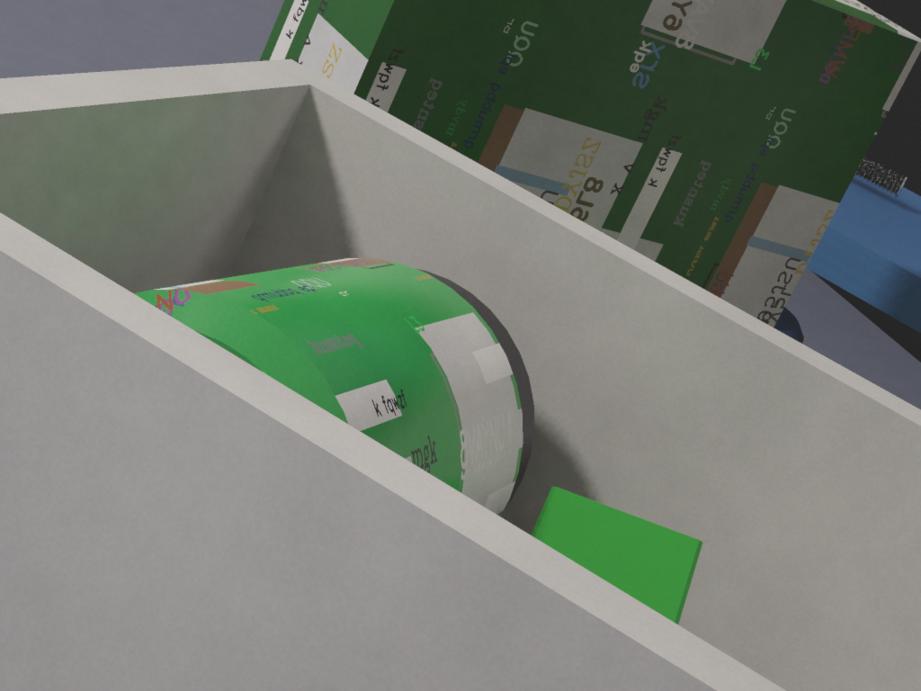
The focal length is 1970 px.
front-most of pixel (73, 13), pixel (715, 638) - pixel (715, 638)
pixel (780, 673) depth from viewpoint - 47.2 centimeters
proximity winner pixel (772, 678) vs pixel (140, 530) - pixel (140, 530)
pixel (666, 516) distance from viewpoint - 47.7 centimeters
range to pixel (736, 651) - 47.6 centimeters
